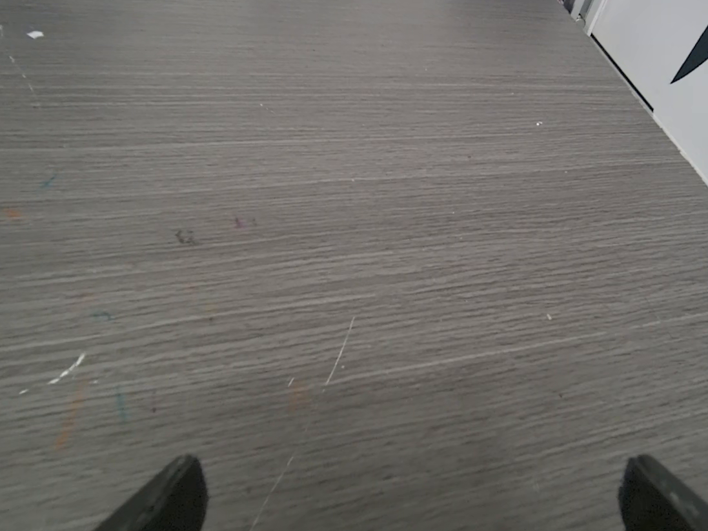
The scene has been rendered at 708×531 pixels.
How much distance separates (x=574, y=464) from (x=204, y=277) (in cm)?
16.0

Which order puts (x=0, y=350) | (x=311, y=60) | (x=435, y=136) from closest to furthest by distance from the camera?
(x=0, y=350) → (x=435, y=136) → (x=311, y=60)

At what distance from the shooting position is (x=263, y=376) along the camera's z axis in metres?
0.170

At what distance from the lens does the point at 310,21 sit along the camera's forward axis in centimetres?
31.7

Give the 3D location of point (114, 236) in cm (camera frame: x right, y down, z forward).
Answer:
(-10.0, -1.3, 20.2)

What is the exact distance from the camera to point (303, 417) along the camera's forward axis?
0.531ft

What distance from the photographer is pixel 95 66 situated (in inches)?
10.51

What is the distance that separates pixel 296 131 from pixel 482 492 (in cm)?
19.1

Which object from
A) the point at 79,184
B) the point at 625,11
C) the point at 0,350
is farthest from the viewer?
the point at 625,11

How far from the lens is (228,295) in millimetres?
187

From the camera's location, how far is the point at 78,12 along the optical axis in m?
0.298

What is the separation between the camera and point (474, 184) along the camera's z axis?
0.766 ft

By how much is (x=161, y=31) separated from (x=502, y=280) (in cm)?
26.4

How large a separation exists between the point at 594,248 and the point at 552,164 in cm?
6.1

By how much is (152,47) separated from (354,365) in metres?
0.234

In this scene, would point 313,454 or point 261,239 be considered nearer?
point 313,454

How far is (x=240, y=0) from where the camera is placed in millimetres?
324

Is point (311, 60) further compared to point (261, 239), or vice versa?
point (311, 60)

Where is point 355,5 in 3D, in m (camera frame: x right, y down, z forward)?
(0.002, -0.195, 0.336)

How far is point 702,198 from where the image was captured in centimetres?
23.8

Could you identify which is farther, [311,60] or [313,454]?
[311,60]

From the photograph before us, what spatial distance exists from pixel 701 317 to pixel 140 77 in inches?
12.84

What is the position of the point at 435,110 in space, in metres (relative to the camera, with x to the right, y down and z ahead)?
(0.053, -0.094, 0.269)
